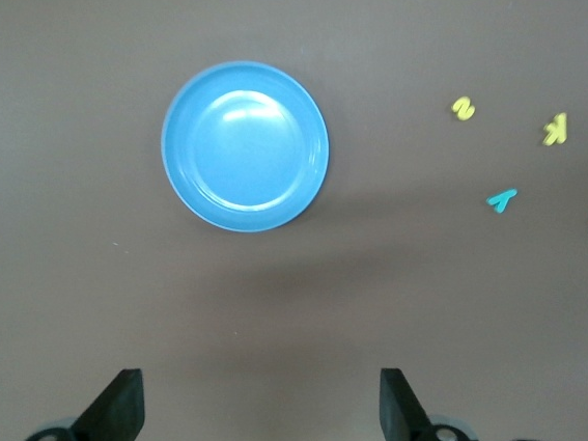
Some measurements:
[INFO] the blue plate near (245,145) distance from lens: 19.3 inches
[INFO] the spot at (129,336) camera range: 22.1 inches
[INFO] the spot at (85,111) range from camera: 19.5 inches
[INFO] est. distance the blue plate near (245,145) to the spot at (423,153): 8.6 inches
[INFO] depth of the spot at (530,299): 20.8 inches
